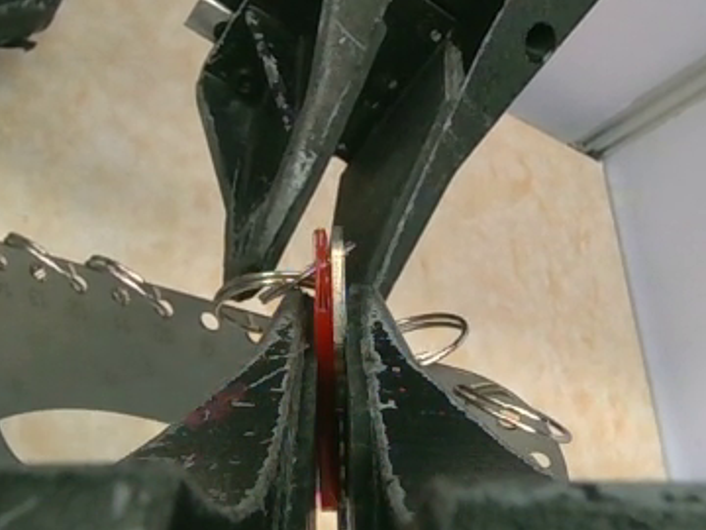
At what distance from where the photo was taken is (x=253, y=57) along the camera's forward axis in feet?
0.655

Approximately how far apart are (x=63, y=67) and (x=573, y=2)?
0.496 m

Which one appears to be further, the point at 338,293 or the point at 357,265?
the point at 357,265

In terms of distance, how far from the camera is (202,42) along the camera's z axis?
0.697m

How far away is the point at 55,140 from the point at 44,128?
11mm

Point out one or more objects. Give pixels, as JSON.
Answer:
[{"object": "thin red disc", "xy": [322, 277]}, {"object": "flat grey metal keyring plate", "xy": [59, 346]}]

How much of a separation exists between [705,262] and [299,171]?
33.66 inches

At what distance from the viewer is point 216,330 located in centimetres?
16.1

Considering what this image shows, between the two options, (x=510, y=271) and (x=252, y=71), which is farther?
(x=510, y=271)

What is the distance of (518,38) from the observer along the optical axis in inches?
7.22

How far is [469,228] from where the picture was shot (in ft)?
2.685

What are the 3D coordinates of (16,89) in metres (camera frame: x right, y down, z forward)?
(-0.229, -0.120, 0.569)

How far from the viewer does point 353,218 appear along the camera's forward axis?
0.626ft

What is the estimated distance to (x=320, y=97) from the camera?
0.162m

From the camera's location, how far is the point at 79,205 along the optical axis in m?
0.565

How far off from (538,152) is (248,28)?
80.0 centimetres

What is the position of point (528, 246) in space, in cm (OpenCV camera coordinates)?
(17.9, -2.0, 86.9)

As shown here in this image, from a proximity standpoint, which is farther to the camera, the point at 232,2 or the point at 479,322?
the point at 479,322
